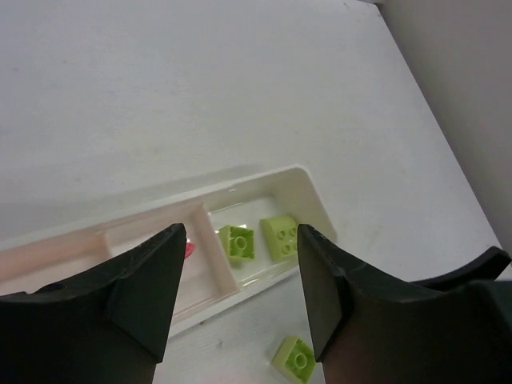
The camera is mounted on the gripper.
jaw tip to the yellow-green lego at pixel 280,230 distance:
19 cm
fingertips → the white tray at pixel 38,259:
18 cm
